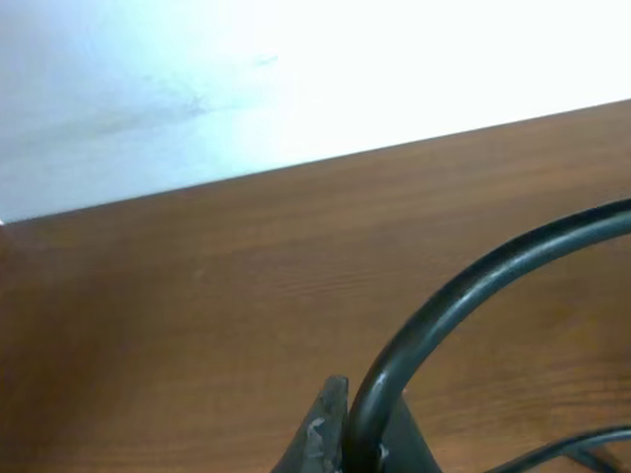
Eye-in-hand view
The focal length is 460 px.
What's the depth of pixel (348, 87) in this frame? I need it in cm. 62.3
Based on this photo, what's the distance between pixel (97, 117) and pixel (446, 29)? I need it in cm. 47.7
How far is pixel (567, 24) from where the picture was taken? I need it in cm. 54.9
